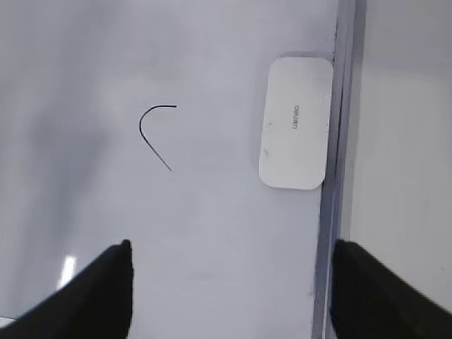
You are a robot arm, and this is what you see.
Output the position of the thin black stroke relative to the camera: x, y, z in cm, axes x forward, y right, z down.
44.4, -8.6, -8.3
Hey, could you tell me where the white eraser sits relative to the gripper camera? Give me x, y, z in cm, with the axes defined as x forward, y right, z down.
39.2, 6.3, -9.5
